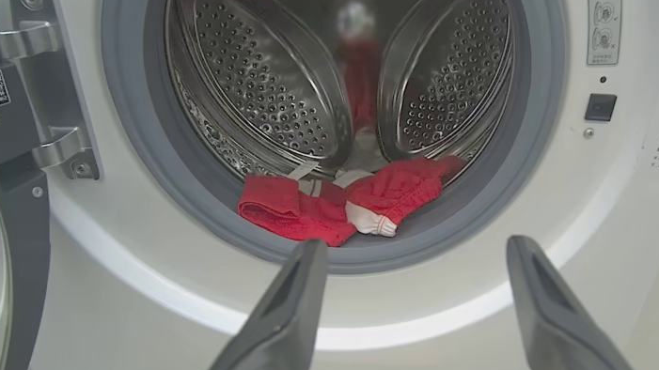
Depth reading at the point at (63,89), in mm?
=> Roughly 350mm.
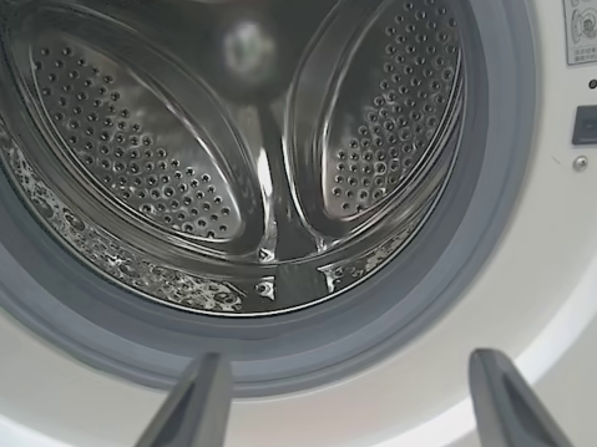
Depth reading at the point at (588,161), in mm?
=> Roughly 312mm.
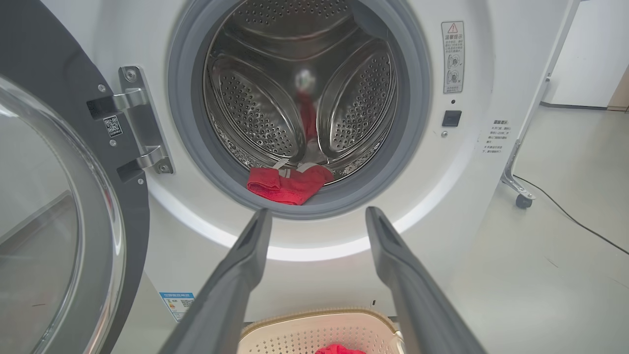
Depth reading at the point at (365,301), in mm?
=> Roughly 518mm.
